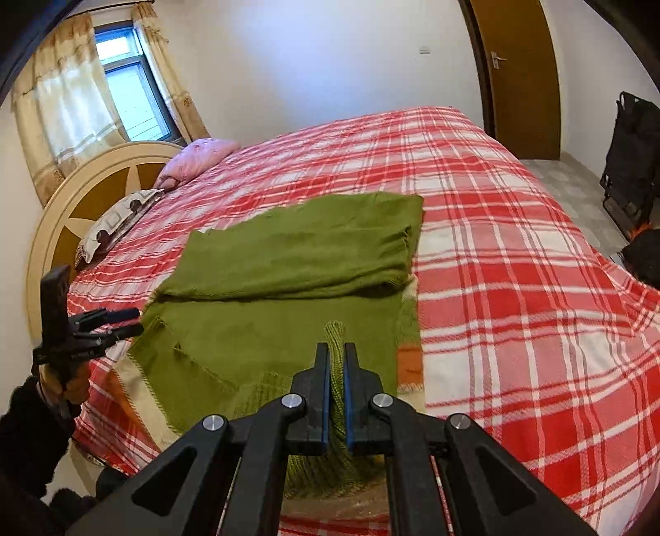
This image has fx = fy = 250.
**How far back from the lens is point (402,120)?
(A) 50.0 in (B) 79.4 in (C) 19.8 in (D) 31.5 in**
(D) 31.5 in

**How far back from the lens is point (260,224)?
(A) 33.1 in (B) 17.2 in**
(B) 17.2 in

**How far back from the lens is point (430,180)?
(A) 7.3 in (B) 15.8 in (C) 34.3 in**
(B) 15.8 in

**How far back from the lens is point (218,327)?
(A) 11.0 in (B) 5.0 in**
(A) 11.0 in

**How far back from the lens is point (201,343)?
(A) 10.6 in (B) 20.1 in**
(A) 10.6 in

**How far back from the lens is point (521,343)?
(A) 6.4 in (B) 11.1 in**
(A) 6.4 in

